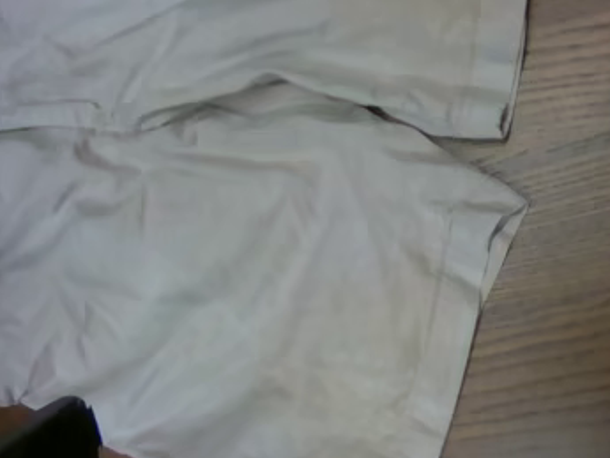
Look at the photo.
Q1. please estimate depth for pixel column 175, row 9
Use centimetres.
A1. Around 44.4 cm.

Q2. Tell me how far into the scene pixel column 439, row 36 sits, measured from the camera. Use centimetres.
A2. Around 35.7 cm.

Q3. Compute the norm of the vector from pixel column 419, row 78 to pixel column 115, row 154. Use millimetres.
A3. I'd say 249 mm.

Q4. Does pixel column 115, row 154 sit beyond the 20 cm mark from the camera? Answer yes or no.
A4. yes

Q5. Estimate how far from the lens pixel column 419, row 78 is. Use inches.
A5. Around 14.3 in.

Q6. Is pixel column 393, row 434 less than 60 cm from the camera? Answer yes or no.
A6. yes

